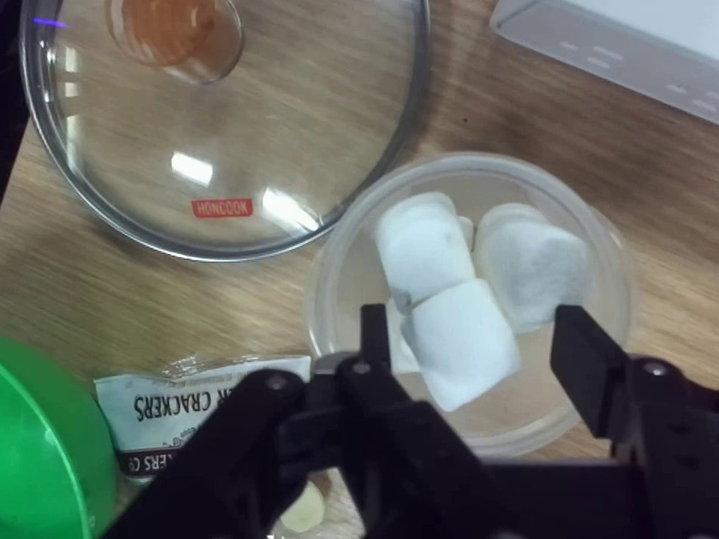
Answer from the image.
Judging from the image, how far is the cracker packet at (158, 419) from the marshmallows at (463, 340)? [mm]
about 151 mm
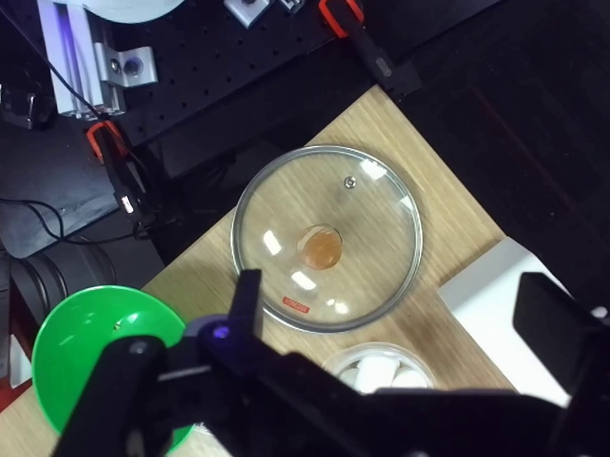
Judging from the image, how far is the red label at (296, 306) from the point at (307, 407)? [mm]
about 338 mm
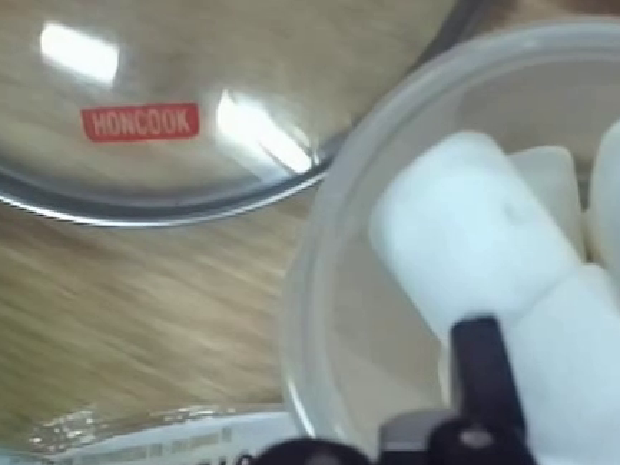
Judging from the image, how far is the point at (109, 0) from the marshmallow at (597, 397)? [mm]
about 145 mm
